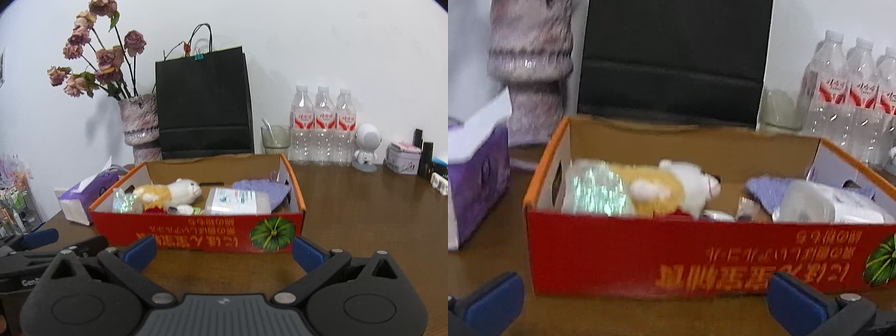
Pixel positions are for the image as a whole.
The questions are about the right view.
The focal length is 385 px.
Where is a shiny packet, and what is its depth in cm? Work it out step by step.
Position in the image: (595, 190)
Opposite edges: (565, 186), (627, 189)
Apparent size = sqrt((627 - 565)**2 + (189 - 186)**2) = 62 px
Physical size ~ 4.6 cm
Depth = focal length * physical size / apparent size = 385 * 4.6 / 62 = 28.6 cm
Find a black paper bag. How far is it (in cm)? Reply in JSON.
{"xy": [675, 26], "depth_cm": 49.0}
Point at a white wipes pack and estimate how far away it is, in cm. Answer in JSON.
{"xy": [829, 203], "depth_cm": 25.8}
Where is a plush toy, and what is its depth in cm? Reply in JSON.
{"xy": [675, 190], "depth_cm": 31.4}
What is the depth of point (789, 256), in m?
0.255
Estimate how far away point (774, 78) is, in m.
0.616
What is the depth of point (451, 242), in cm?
28.4
